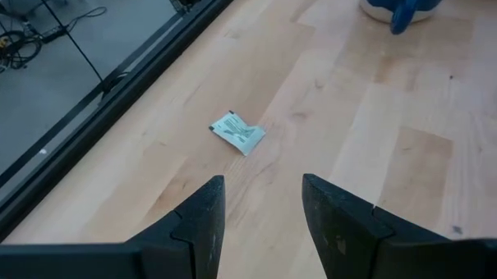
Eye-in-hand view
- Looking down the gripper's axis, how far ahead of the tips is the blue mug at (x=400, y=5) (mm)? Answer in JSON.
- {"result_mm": 253}
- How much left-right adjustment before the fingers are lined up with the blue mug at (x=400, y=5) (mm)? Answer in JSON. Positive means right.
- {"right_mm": 184}
